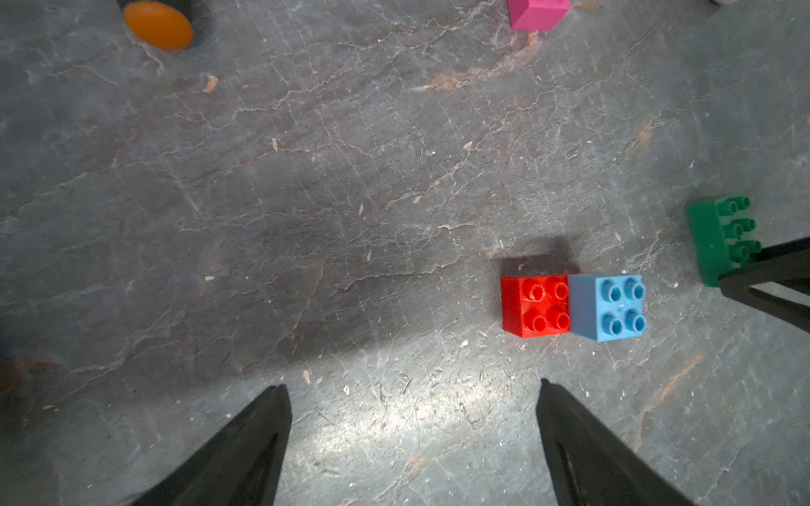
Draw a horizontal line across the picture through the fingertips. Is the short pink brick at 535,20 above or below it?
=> above
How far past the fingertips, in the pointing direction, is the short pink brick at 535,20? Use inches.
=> 6
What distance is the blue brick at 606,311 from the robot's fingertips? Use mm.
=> 119
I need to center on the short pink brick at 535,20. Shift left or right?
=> right
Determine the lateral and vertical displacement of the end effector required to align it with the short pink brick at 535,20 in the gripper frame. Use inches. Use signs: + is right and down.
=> 3, -5
